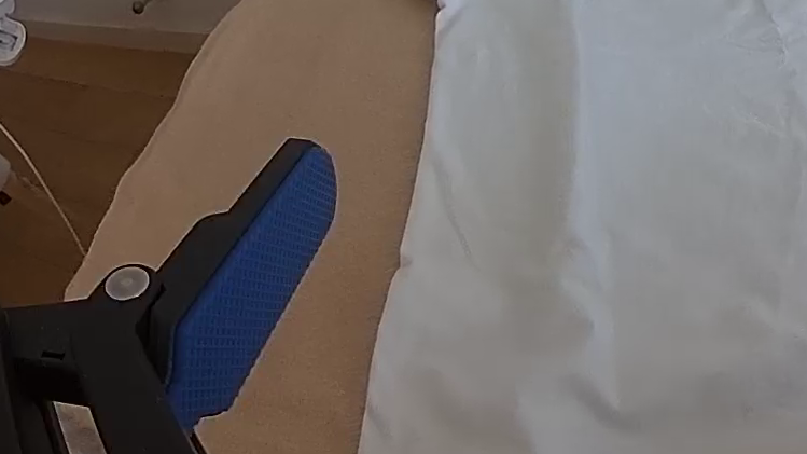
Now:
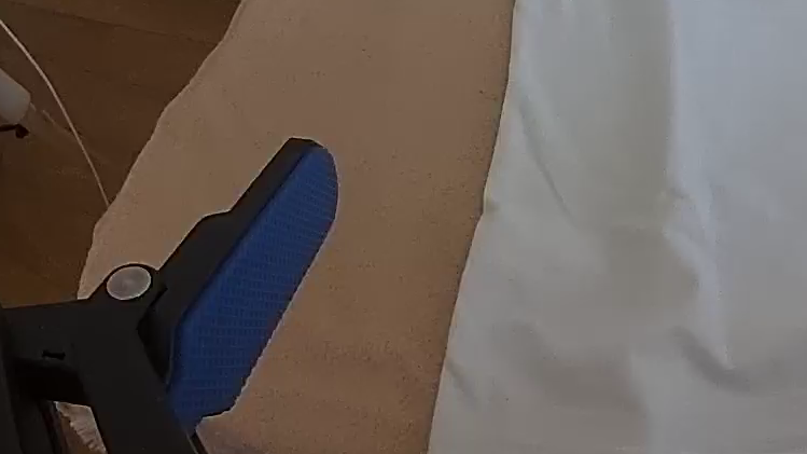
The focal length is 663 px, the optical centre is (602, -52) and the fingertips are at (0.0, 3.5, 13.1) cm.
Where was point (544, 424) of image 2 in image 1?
out of view
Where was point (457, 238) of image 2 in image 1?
[374, 292]
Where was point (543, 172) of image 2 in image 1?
[453, 225]
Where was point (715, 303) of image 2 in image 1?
[608, 347]
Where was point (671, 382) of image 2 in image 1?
[560, 423]
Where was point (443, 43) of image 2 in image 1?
[366, 103]
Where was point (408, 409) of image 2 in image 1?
[333, 449]
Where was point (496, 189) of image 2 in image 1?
[410, 243]
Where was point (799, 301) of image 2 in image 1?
[691, 342]
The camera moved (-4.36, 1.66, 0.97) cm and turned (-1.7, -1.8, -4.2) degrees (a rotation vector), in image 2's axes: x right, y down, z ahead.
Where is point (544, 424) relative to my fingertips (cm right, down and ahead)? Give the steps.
In image 1: out of view, so can't triangulate
Depth ≈ 17.7 cm
Right of the camera ≈ -1.9 cm
Down from the camera ≈ 15.7 cm
From the fingertips = (right, down, depth) - fingertips = (-1.9, 15.7, 17.7) - (0.0, 3.5, 13.1) = (-1.9, 12.2, 4.6) cm
Between the fingers? no
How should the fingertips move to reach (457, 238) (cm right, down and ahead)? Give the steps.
In image 1: (374, 292)
Lens distortion: too large to triangulate
Depth ≈ 25.1 cm
Right of the camera ≈ -6.0 cm
Down from the camera ≈ 12.0 cm
From the fingertips = (right, down, depth) - fingertips = (-6.0, 12.0, 25.1) - (0.0, 3.5, 13.1) = (-6.0, 8.5, 12.0) cm
Between the fingers? no
